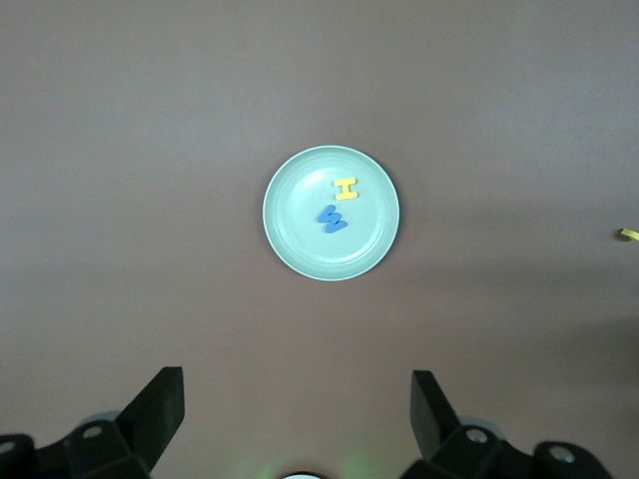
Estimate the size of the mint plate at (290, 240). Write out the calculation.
Actual size ≈ 20.1 cm
Opposite edges: (263, 213), (399, 213)
Size in pixels = 399 - 263 = 136 px
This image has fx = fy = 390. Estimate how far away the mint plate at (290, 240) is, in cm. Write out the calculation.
Depth = focal length · actual size / size in pixels = 390 · 20.1 / 136 = 57.6 cm
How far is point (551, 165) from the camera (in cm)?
54.9
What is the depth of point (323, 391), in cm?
65.2
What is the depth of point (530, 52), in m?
0.52
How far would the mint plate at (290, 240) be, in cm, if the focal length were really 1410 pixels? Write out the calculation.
Depth = focal length · actual size / size in pixels = 1410 · 20.1 / 136 = 208.4 cm
